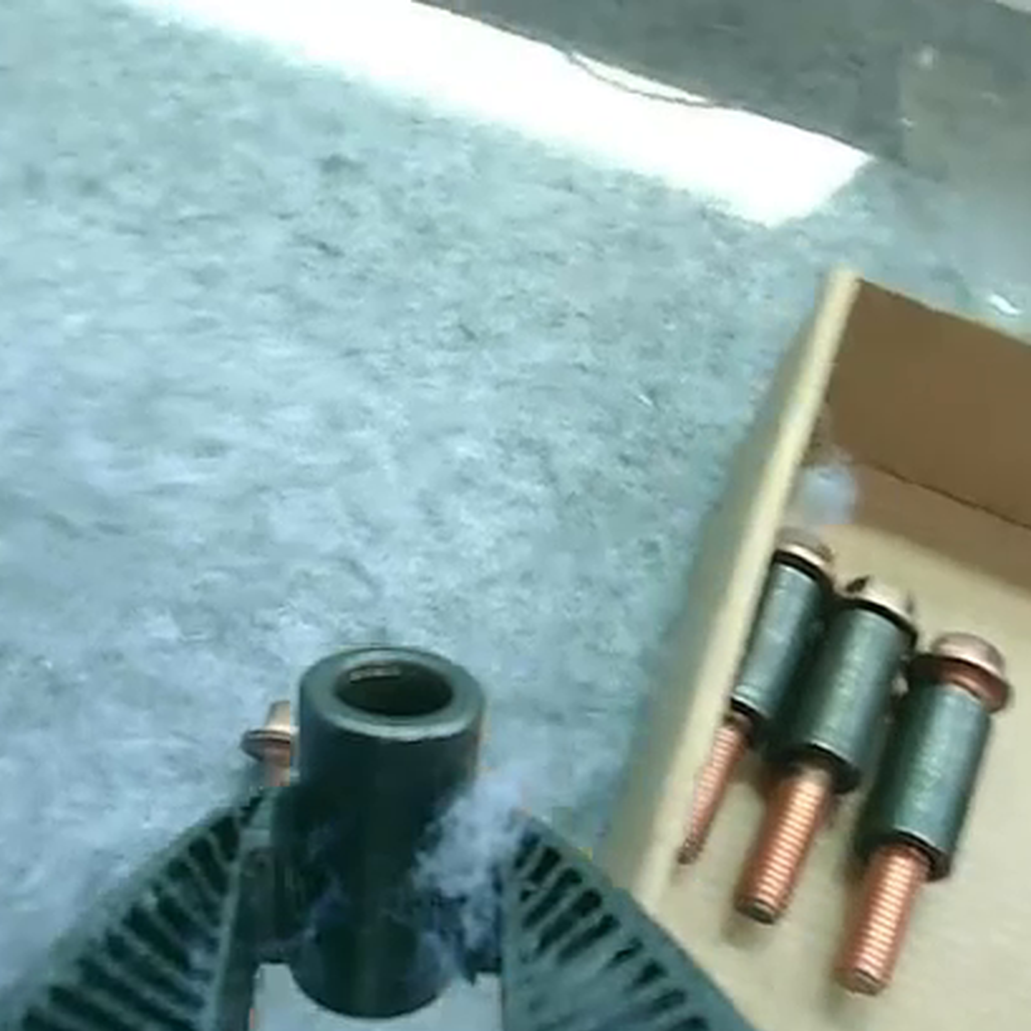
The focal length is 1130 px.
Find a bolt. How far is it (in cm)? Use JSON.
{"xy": [911, 825], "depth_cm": 21.1}
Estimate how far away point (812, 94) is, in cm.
34.3
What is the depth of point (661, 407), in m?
0.275
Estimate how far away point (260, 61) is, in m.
0.318
